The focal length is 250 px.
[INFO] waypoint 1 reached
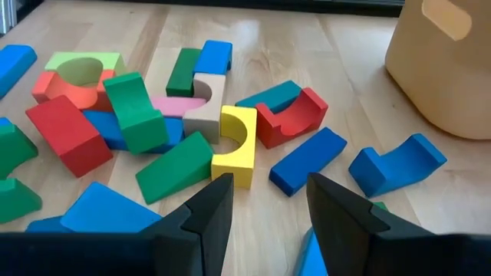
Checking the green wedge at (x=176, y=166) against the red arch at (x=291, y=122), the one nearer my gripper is the green wedge.
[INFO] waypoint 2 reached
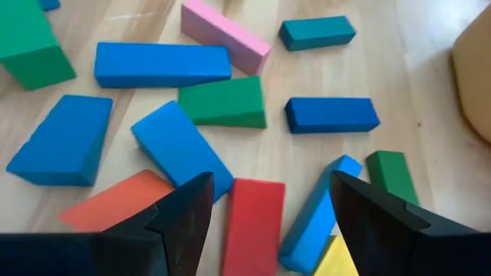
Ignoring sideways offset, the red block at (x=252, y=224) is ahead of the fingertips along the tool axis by 13 millimetres.
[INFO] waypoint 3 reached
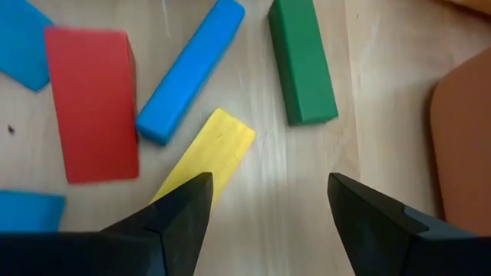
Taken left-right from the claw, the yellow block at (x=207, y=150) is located 28 millimetres left.
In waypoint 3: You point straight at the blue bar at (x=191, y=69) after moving 35 millimetres left and 46 millimetres up.
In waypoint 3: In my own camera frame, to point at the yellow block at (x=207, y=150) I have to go up.
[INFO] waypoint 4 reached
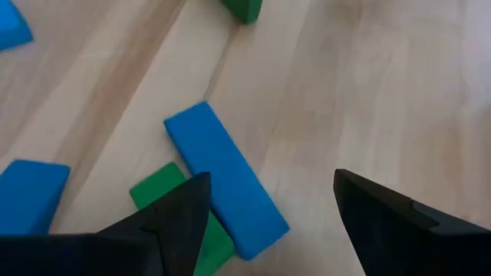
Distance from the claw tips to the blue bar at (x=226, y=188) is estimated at 34 millimetres.
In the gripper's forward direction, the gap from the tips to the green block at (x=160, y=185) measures 23 millimetres.
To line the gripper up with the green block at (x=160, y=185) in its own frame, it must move 17 millimetres down.
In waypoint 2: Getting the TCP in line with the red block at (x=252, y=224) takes 8 millimetres left and 35 millimetres down.
